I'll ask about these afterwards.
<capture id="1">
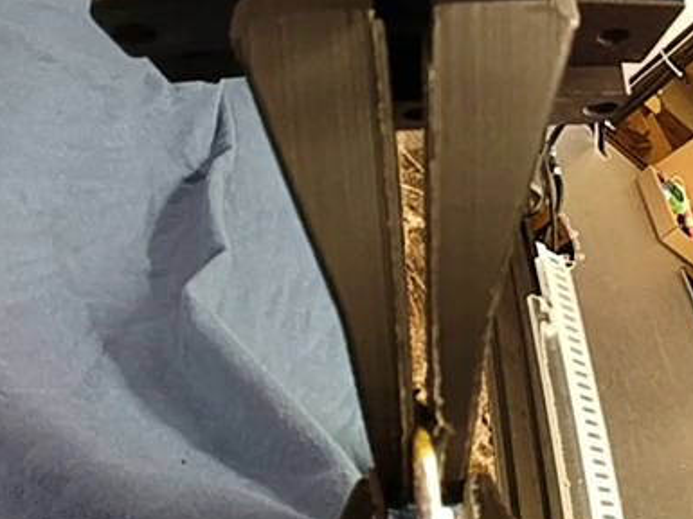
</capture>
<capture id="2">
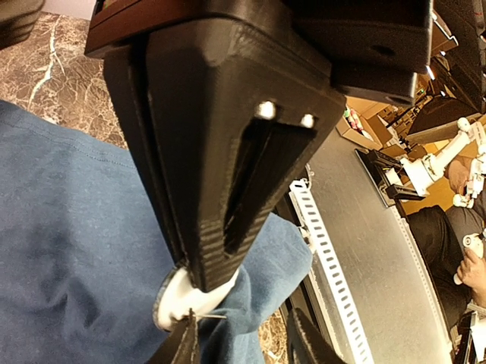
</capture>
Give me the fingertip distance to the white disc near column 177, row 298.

1.2 inches from the fingertips.

